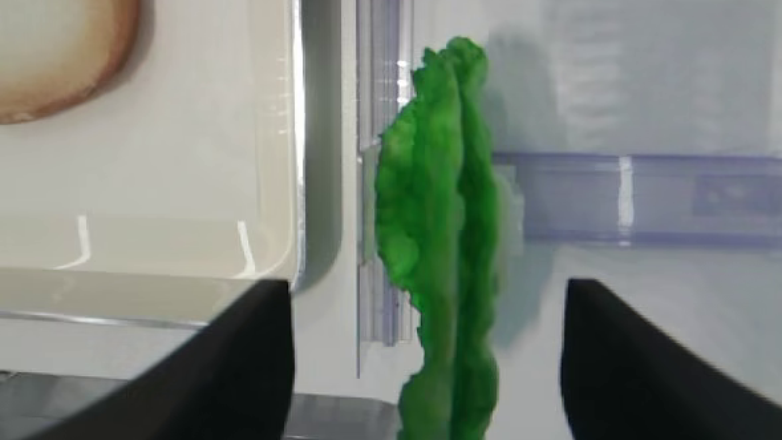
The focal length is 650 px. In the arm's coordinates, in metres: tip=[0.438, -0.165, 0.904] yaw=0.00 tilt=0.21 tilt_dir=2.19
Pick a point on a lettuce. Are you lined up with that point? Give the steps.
Lettuce: pixel (445, 290)
Going straight down, the gripper lands at: (427, 316)
Error right in the picture ~ 0.003 m
Error up in the picture ~ 0.004 m
Picture right, in the arm's axes = (cos(yaw), sin(yaw)) = (cos(0.00), sin(0.00)) = (1.000, 0.000)
Picture up, in the arm's axes = (-sin(yaw), cos(yaw)) = (0.000, 1.000)
Move = error right * picture right + error up * picture up = 0.003 * (1.000, 0.000) + 0.004 * (0.000, 1.000) = (0.003, 0.004) m
Goal = tip + move = (0.438, -0.165) + (0.003, 0.004) = (0.441, -0.161) m
Distance to move = sqrt(0.003**2 + 0.004**2) = 0.005 m
Lined up (within 0.02 m)? 0.005 < 0.02, so yes
